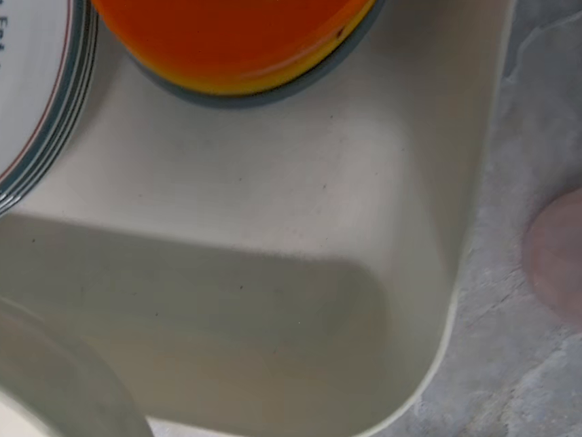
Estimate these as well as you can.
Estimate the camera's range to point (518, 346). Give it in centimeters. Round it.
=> roughly 24 centimeters
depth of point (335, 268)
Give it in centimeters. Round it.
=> roughly 23 centimeters
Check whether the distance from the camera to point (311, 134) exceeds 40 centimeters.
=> no
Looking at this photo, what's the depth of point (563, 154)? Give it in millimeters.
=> roughly 244 millimeters
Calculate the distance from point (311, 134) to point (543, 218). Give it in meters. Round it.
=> roughly 0.10 meters
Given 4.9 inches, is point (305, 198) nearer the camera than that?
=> no
